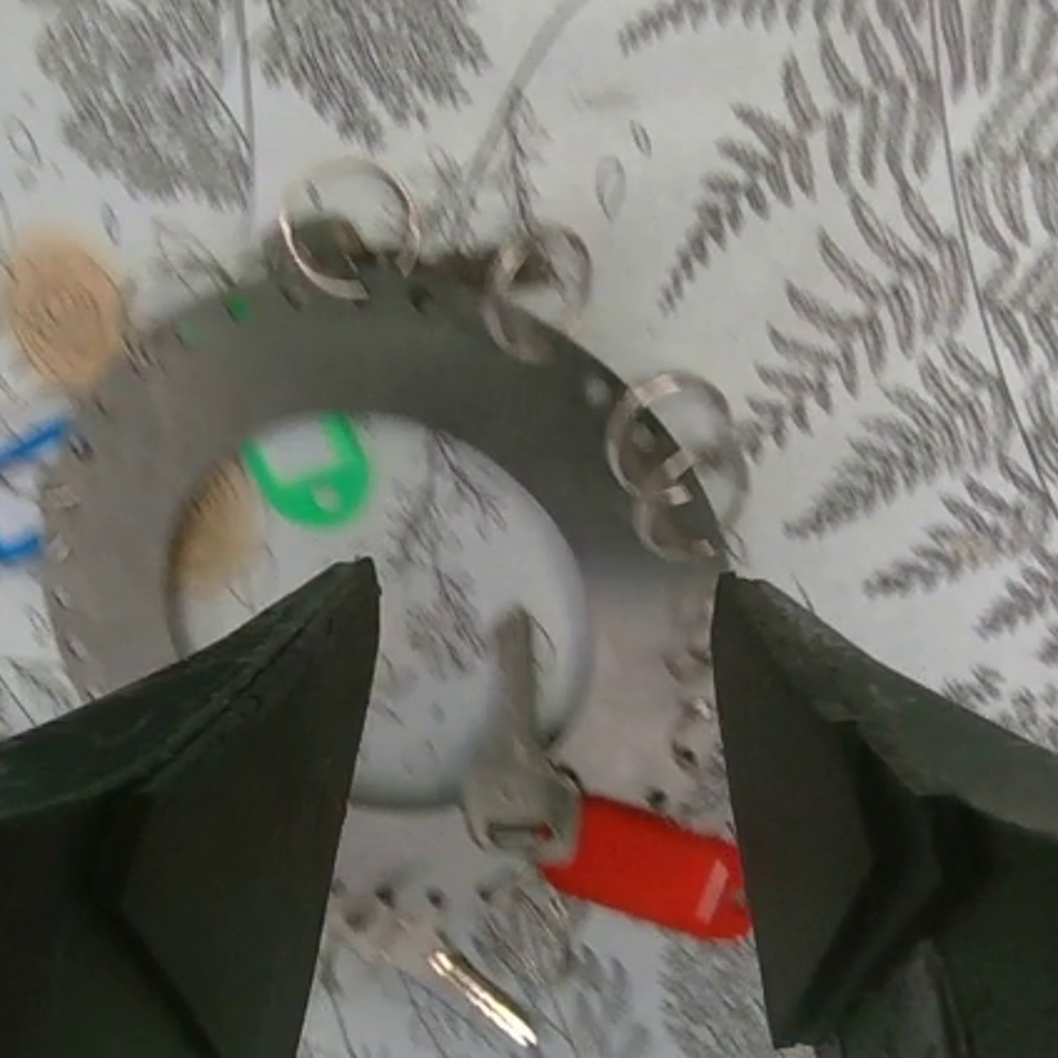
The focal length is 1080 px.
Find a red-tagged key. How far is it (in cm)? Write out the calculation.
Location: (652, 869)
Edge pixels: (640, 916), (671, 821)
Size in pixels = sqrt((671 - 640)**2 + (916 - 821)**2) = 100 px
True size ~ 2.1 cm
Depth = focal length * true size / size in pixels = 1080 * 2.1 / 100 = 22.7 cm
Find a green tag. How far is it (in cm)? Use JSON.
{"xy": [323, 497], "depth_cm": 21.0}
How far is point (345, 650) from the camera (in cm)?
13.6
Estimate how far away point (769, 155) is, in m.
0.174
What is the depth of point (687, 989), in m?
0.228
